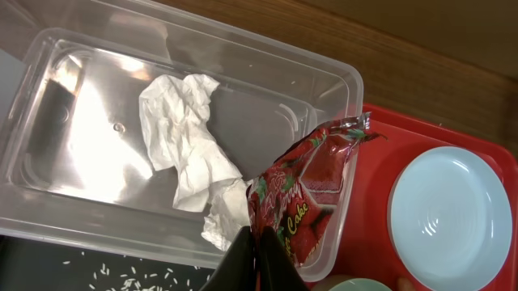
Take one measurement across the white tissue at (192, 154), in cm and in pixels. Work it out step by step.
Real size ≈ 17.5 cm
Edges: (171, 76), (218, 247)
Size in pixels = √((218 - 171)² + (247 - 76)²) = 177 px
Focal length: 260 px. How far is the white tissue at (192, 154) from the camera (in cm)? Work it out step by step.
Distance = focal length × real size / size in pixels = 260 × 17.5 / 177 = 25.7 cm
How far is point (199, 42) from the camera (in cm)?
23.4
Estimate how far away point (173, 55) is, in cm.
27.5
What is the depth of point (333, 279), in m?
0.282
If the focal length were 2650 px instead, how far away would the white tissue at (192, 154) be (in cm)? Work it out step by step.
Distance = focal length × real size / size in pixels = 2650 × 17.5 / 177 = 262.0 cm
